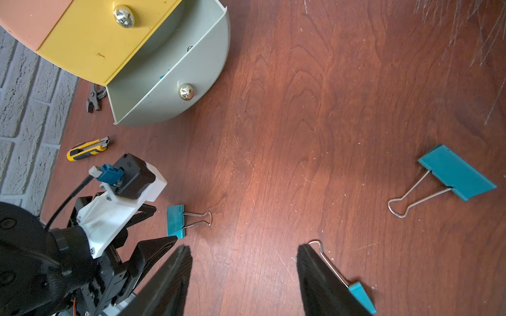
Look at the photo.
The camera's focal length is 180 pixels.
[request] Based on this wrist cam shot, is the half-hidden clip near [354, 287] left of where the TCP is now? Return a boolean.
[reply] False
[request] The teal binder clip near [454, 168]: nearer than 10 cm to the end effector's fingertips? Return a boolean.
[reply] False
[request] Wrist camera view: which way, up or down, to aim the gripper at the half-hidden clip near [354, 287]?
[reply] Down
